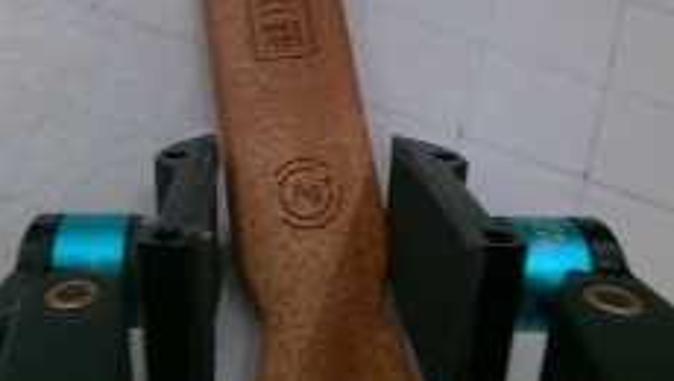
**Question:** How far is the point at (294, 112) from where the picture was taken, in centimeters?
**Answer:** 9.4 centimeters

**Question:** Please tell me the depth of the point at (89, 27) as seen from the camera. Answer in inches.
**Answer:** 4.5 inches

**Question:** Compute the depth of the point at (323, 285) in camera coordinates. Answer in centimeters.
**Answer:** 8.9 centimeters

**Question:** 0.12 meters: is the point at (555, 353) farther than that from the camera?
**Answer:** no

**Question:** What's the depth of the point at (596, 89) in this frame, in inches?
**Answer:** 5.0 inches

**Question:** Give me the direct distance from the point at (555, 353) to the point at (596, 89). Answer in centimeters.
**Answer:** 7.1 centimeters

